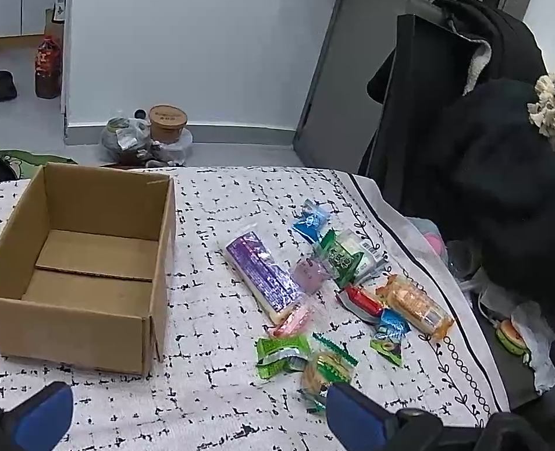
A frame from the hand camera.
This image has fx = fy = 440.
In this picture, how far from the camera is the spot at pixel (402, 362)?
486mm
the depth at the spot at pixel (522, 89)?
602mm
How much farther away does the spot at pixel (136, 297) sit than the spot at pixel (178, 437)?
137mm
